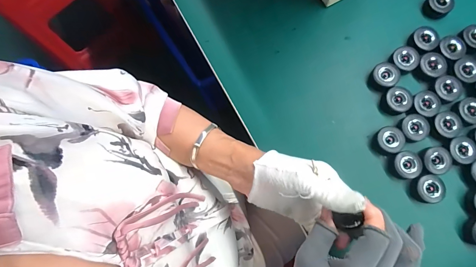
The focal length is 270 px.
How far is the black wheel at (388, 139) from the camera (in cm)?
37.6
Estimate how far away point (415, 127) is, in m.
0.37
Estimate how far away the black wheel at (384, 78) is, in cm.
39.4
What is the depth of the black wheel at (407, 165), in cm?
36.9
